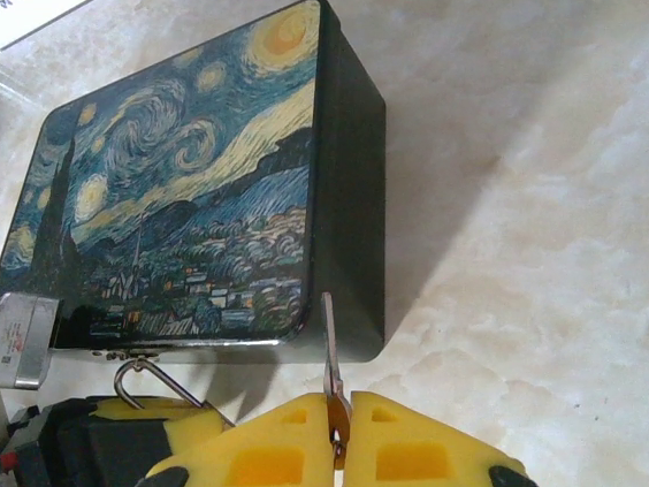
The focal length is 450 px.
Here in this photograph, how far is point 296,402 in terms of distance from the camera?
8.5 cm

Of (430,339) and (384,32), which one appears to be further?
(384,32)

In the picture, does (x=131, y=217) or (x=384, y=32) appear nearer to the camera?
(x=131, y=217)

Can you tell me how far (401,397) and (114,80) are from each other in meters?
0.450

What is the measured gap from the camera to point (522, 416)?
199 millimetres

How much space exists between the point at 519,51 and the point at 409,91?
0.221 ft

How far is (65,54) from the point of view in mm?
574

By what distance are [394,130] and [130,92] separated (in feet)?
0.555

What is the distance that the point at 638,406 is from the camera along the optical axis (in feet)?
0.593

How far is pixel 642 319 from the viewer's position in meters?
0.190

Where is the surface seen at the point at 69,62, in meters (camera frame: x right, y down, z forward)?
(-0.315, -0.223, 0.559)

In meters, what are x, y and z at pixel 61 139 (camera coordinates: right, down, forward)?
(-0.183, -0.072, 0.314)

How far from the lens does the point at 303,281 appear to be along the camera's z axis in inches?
6.94

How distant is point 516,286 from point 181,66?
0.737 feet

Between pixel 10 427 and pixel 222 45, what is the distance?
0.728ft

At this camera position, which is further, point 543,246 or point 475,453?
point 543,246

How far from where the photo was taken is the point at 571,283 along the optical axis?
0.682 ft

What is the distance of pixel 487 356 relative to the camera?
0.215 m

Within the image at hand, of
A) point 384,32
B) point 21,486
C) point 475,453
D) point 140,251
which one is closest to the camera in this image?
point 475,453

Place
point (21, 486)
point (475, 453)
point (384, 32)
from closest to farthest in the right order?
point (475, 453), point (21, 486), point (384, 32)

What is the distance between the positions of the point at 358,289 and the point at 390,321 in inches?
1.60

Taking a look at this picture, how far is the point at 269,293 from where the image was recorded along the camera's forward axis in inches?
7.16

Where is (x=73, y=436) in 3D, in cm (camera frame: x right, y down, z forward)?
(-10.9, 8.4, 19.5)
